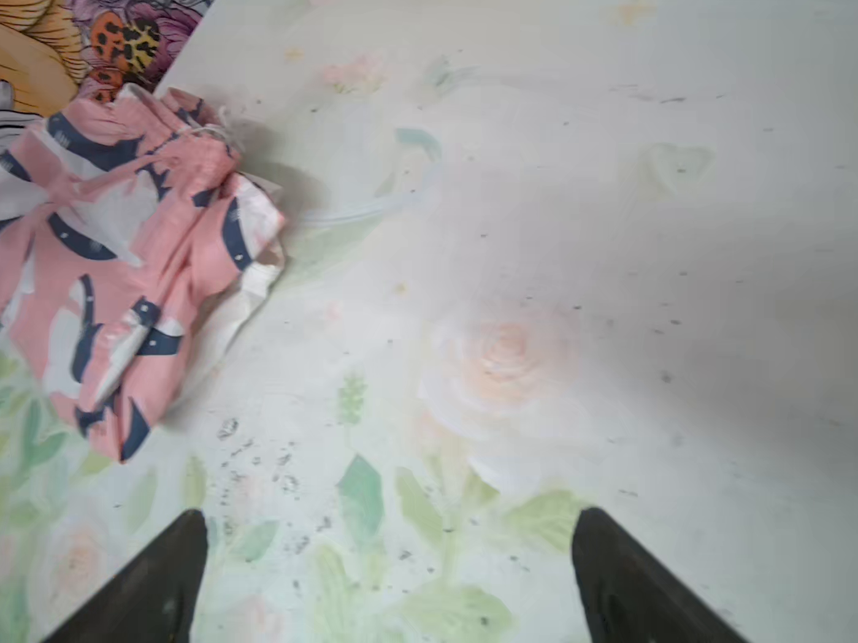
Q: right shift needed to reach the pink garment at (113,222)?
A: No.
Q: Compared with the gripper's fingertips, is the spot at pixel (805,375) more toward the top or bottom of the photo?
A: The spot at pixel (805,375) is nearer the top of the photo than the gripper's fingertips.
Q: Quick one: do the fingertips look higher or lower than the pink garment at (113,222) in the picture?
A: The fingertips are lower in the picture.
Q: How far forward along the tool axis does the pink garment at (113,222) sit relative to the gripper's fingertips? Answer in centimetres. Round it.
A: Only counting the approach direction, the pink garment at (113,222) is forward of the fingertip plane by 25 centimeters.
